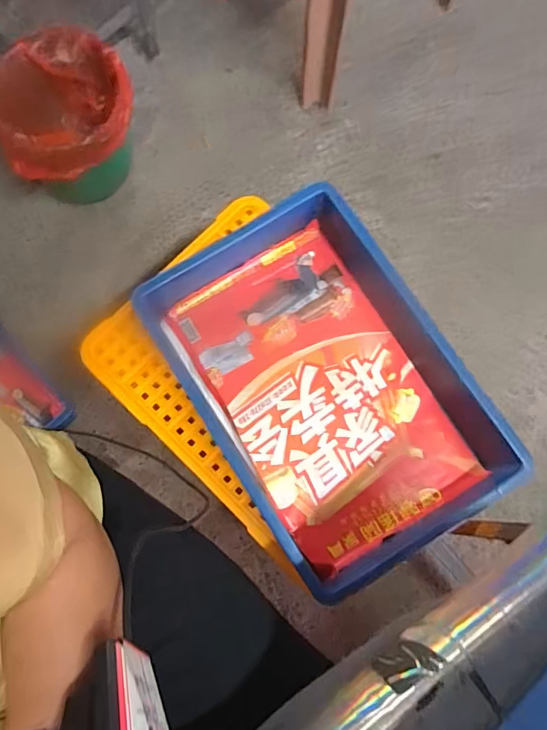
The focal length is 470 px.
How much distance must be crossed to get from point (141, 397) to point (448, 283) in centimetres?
67.2

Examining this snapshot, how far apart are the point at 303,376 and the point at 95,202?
64.8 cm

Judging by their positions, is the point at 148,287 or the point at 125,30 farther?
the point at 125,30

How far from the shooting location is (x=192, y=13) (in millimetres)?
1148

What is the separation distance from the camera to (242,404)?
1.992 ft

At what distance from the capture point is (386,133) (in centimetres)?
108.2

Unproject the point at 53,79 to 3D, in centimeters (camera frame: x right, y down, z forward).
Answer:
(-39.4, -48.9, 88.1)

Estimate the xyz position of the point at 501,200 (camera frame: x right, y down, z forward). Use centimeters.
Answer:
(45.5, -31.5, 105.0)

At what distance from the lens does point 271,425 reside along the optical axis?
1.977 ft

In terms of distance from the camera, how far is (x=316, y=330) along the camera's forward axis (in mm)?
641

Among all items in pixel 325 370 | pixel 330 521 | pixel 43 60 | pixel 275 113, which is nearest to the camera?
pixel 330 521

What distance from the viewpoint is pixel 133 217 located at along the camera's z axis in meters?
0.992

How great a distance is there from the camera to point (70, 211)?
3.213 feet

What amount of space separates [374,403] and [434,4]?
98.4 centimetres

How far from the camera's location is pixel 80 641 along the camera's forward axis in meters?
0.238

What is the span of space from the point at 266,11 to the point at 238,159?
0.369 m

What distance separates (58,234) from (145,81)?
0.380 meters

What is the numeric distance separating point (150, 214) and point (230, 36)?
1.491ft

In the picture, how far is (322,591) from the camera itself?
1.571 ft

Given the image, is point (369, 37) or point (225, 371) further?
point (369, 37)

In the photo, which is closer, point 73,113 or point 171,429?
point 171,429

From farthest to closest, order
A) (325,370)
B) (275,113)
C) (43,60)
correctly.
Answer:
(275,113) > (43,60) > (325,370)

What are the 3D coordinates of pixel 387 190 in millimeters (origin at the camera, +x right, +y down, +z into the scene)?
(225, -339, 1040)
